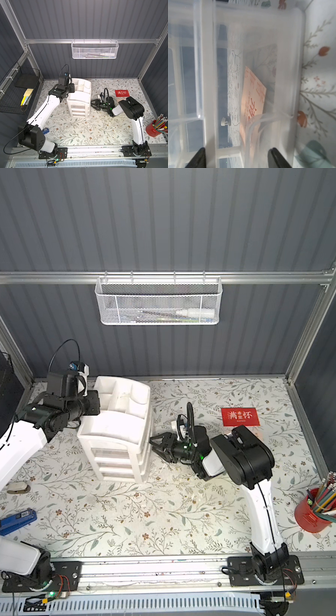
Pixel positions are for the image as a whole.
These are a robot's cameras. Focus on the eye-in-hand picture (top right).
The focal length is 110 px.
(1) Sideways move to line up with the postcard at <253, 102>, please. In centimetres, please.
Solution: right by 2.0 centimetres
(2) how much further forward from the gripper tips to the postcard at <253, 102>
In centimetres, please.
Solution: around 8.1 centimetres
